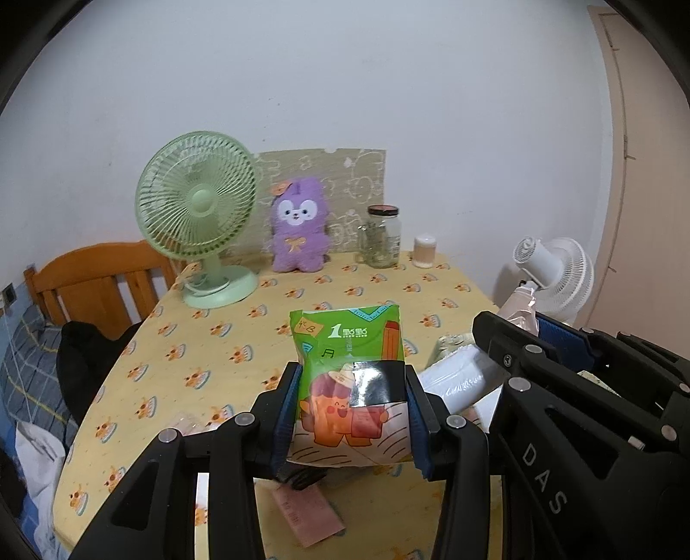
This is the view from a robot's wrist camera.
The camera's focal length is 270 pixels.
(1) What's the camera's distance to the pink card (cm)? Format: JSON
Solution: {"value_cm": 16.8}
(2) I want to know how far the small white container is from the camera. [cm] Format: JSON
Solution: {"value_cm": 61.2}
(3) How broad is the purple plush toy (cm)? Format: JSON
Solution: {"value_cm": 12.4}
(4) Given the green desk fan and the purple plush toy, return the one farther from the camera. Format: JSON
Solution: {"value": "purple plush toy"}
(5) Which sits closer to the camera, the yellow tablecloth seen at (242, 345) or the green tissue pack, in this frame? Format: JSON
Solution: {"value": "green tissue pack"}
